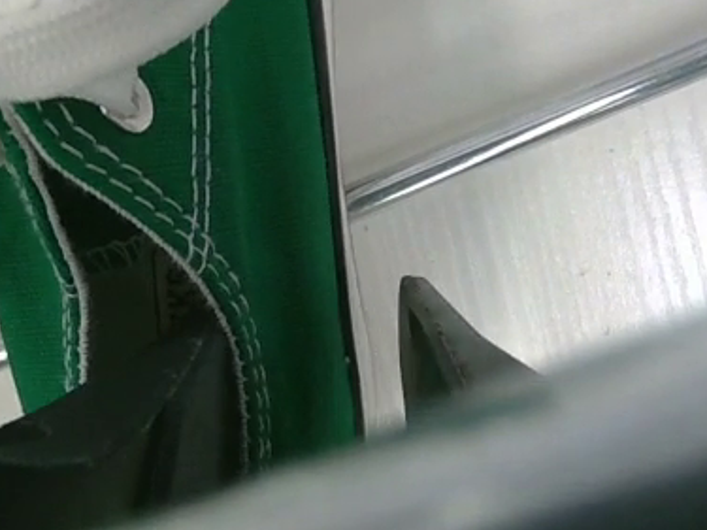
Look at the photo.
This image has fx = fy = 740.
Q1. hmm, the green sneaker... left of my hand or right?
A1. left

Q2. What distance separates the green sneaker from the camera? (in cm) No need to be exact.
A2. 11 cm

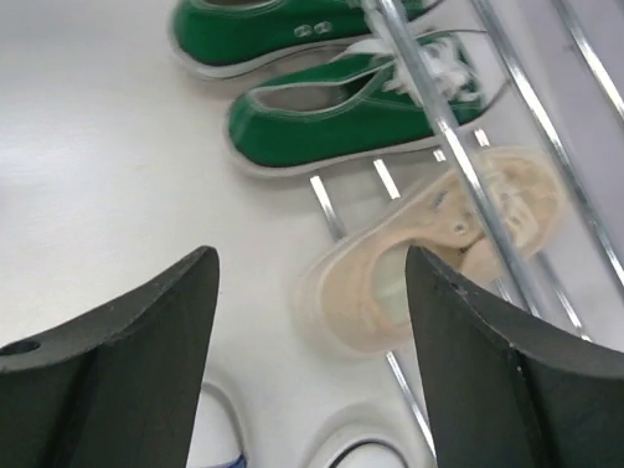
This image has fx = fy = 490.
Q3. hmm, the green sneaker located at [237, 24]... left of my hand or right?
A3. left

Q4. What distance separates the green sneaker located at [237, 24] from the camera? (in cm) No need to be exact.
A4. 32 cm

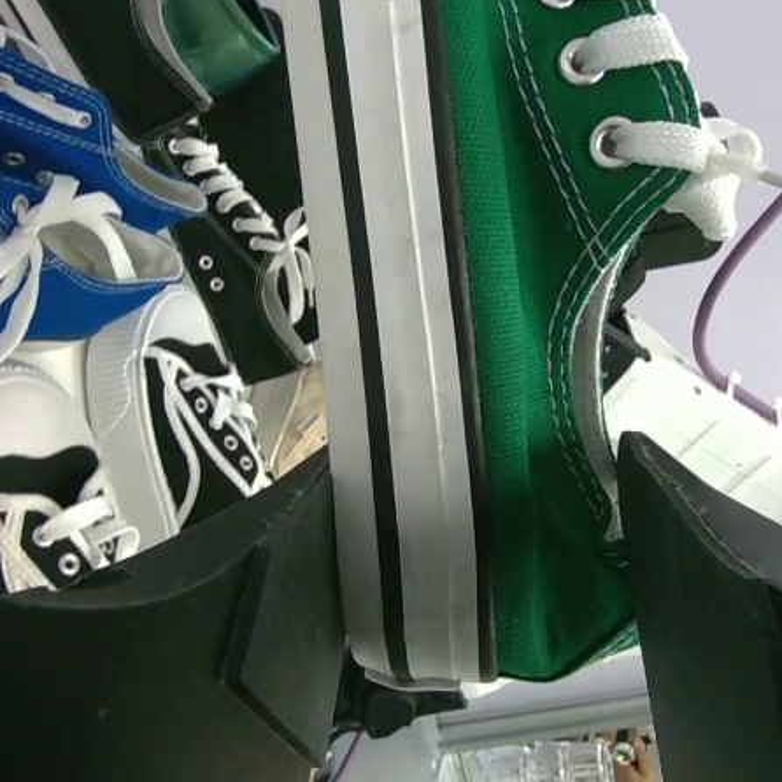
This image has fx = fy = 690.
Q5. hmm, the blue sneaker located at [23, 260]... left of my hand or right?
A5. left

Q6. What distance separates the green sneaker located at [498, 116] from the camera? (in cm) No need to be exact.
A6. 13 cm

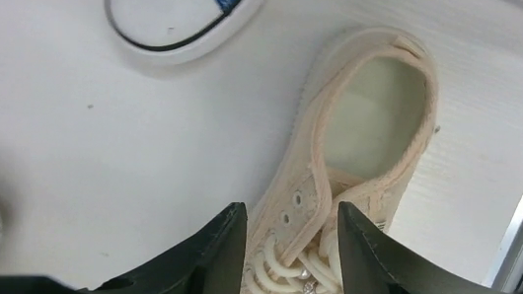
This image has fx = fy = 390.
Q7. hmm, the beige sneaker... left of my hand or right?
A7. right

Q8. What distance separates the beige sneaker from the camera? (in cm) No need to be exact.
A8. 25 cm

